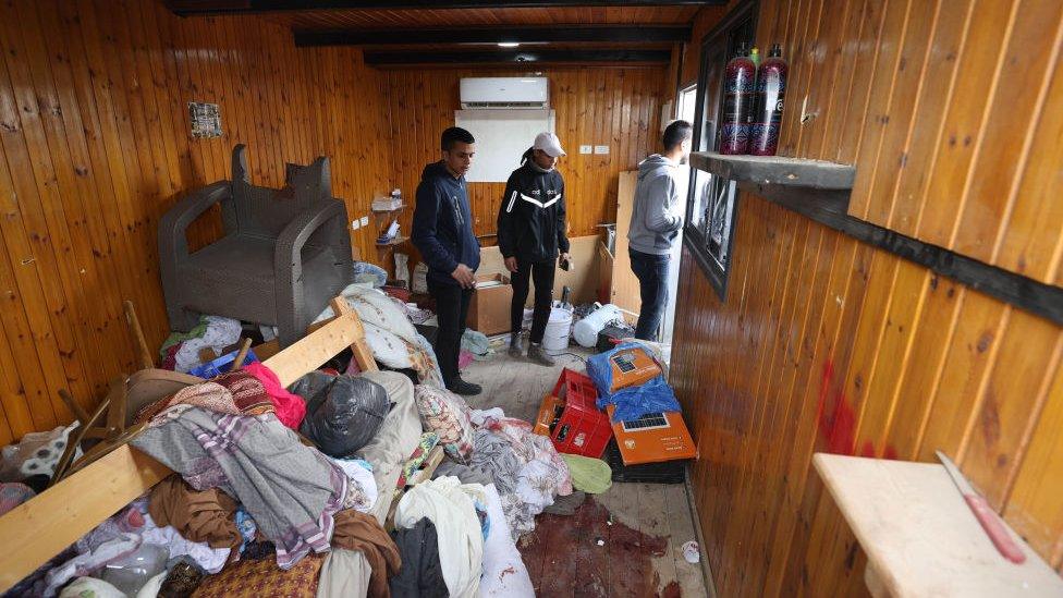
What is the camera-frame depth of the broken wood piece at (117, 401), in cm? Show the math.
Edges: (118, 377), (117, 434)
True size across the line of sight ≈ 18.7 cm
Size in pixels = √((118 − 117)² + (434 − 377)²) = 57 px
Focal length ≈ 520 px
Distance = focal length × true size ÷ size in pixels = 520 × 18.7 ÷ 57 = 170.6 cm
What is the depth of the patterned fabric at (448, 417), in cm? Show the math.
Edges: (441, 388), (459, 461)
True size across the line of sight ≈ 33.9 cm
Size in pixels = √((459 − 441)² + (461 − 388)²) = 75 px
Distance = focal length × true size ÷ size in pixels = 520 × 33.9 ÷ 75 = 235.0 cm
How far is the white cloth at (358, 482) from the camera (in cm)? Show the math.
Edges: (348, 458), (371, 512)
True size across the line of sight ≈ 20.1 cm
Size in pixels = √((371 − 348)² + (512 − 458)²) = 59 px
Distance = focal length × true size ÷ size in pixels = 520 × 20.1 ÷ 59 = 177.2 cm
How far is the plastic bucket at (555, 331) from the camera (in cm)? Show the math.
Edges: (562, 307), (553, 355)
True size across the line of sight ≈ 40.4 cm
Size in pixels = √((562 − 553)² + (355 − 307)²) = 49 px
Distance = focal length × true size ÷ size in pixels = 520 × 40.4 ÷ 49 = 428.7 cm
